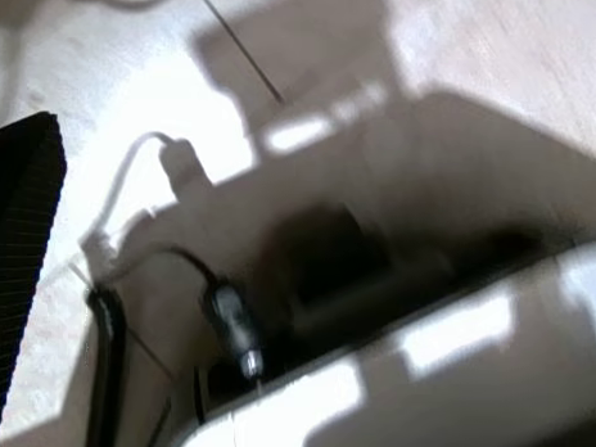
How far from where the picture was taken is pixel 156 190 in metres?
0.636

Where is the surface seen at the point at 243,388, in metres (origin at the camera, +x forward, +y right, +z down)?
(0.422, -0.027, 0.082)

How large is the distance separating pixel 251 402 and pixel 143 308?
0.273 meters

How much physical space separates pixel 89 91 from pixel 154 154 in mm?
67

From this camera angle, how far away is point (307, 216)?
26.77 inches

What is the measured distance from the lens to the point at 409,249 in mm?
714

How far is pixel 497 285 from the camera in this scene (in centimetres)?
41.9

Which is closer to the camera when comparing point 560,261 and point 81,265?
point 560,261

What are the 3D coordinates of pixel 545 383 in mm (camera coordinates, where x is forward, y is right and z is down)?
(435, 127, 82)

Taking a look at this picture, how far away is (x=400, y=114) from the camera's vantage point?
671 millimetres

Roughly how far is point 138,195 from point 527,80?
1.088 feet

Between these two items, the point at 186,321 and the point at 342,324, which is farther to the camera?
the point at 186,321

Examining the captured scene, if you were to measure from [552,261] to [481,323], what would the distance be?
0.048 meters

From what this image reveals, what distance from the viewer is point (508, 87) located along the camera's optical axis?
27.08 inches

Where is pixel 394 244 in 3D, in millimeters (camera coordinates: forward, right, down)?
(709, 81, 17)

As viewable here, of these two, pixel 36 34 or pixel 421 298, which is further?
pixel 36 34

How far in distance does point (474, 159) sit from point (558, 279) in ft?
0.965

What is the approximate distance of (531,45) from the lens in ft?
2.232

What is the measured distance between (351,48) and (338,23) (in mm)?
22

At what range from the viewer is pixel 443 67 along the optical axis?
0.672 m

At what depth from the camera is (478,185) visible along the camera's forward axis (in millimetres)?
709
